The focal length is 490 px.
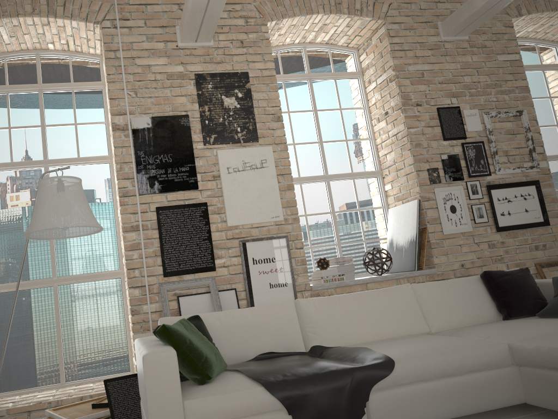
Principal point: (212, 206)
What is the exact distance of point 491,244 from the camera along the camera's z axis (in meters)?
5.35

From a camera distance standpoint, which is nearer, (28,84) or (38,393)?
(38,393)

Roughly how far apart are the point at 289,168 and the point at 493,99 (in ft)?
8.99

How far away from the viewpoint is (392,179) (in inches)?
228

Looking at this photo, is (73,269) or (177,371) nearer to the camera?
(177,371)

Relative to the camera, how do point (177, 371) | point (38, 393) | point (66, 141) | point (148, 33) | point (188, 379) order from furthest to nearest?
point (66, 141)
point (148, 33)
point (38, 393)
point (188, 379)
point (177, 371)

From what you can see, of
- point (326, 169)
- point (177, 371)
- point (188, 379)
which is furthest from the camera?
point (326, 169)

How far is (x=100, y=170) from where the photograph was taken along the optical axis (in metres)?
5.37

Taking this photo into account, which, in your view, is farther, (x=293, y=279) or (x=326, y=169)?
(x=326, y=169)

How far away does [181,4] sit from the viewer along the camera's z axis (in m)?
5.18

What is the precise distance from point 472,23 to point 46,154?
16.3 ft

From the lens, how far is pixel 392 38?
18.4 ft

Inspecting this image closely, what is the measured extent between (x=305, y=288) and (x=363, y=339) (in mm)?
1446

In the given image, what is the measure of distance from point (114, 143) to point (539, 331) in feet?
12.2

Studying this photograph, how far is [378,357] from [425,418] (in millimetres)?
384

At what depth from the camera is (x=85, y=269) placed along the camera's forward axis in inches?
202

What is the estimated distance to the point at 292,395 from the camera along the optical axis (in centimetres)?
250

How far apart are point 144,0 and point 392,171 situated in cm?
341

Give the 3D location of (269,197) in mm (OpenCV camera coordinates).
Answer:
(582, -99, 4922)

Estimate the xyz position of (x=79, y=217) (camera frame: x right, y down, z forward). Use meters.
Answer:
(-0.74, 0.06, 2.72)

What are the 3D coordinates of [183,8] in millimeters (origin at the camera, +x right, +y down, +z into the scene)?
(-305, -2109, 5168)

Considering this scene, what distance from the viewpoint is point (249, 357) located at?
128 inches

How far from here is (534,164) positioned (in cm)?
563
